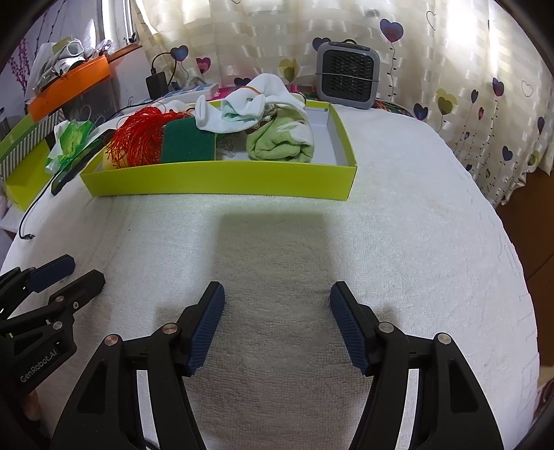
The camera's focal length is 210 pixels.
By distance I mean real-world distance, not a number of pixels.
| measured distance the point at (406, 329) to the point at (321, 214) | 4.0in |
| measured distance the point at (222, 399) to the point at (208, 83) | 24.5in |
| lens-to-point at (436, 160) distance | 8.7in |
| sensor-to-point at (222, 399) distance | 3.2in |
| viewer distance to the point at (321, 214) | 6.2in |
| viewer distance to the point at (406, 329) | 4.0in |
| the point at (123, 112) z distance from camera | 15.0in |
